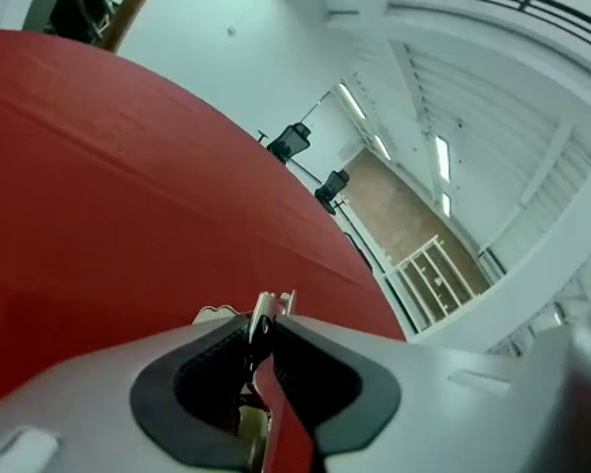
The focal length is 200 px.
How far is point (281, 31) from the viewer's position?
7.041 feet

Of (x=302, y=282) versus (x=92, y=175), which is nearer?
(x=92, y=175)

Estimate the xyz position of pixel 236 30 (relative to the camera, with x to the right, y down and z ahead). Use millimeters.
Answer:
(-664, -2775, 1899)

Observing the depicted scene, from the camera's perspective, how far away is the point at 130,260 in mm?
93

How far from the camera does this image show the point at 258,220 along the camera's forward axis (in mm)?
249

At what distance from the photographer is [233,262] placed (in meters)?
0.165

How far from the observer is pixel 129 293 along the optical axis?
0.084 meters

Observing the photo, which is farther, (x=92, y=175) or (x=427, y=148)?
(x=427, y=148)

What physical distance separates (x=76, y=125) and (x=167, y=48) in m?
3.122

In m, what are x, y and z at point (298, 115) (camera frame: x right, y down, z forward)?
(0.126, -2.248, 3.482)

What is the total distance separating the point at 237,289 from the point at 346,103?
5.020 metres

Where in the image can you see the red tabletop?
(26, 178)

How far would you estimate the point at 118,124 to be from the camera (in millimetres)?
142

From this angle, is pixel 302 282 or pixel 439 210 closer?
pixel 302 282

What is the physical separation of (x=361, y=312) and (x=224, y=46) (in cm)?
335.2

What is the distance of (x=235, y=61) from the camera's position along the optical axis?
2.254m

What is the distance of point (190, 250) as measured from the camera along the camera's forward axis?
13.6 centimetres

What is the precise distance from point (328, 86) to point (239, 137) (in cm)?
376.4
